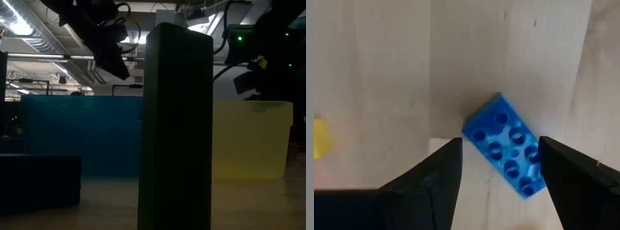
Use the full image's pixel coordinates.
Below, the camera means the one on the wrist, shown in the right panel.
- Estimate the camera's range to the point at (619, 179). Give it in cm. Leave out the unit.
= 6.1
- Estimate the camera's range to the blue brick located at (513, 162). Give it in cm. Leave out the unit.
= 12.5
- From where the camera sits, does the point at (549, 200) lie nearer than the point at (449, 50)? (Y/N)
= N.
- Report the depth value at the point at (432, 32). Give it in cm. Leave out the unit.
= 12.8
